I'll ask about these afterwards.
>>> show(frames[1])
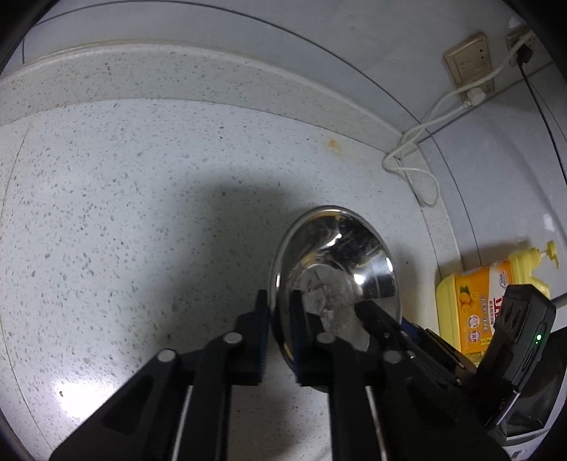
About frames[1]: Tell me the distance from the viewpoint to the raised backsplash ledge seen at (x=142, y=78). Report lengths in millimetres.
103 mm

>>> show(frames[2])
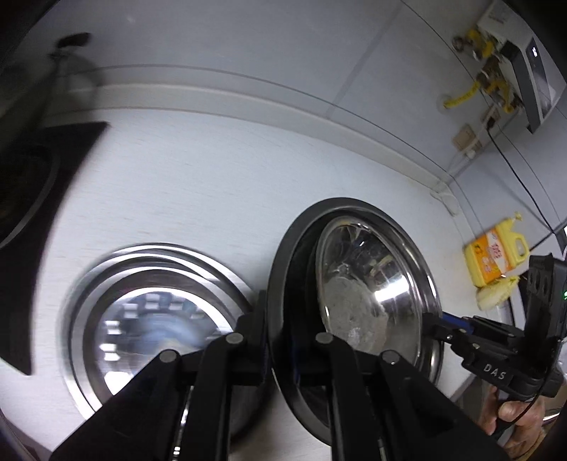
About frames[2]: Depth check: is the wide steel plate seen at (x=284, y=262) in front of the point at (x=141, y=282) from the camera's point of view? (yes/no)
Yes

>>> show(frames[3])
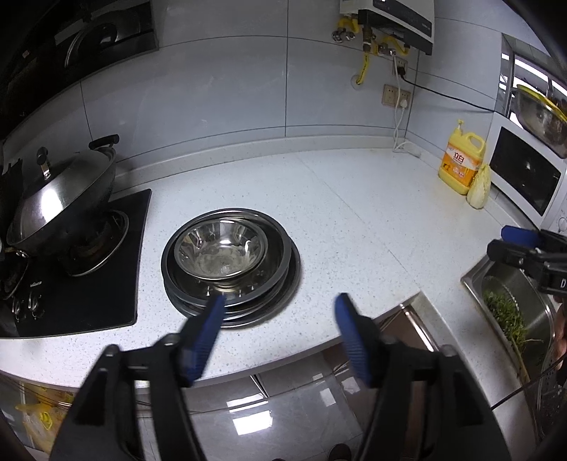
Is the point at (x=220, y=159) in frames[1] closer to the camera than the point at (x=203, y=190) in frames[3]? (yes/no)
Yes

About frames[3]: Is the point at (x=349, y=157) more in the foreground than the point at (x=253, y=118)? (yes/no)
No

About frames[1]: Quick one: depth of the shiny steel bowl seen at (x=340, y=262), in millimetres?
163 mm

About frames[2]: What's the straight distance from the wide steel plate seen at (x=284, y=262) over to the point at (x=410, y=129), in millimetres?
563 mm

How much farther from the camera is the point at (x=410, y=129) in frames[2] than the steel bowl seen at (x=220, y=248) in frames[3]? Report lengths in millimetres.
111 mm

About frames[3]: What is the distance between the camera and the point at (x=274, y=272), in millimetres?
269 mm

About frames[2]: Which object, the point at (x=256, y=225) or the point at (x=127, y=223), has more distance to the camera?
The point at (x=256, y=225)

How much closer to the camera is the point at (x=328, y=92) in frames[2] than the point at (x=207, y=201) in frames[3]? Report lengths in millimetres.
90 mm

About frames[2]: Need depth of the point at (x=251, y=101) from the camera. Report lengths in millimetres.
378 mm

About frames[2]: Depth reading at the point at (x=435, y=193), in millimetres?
625 mm

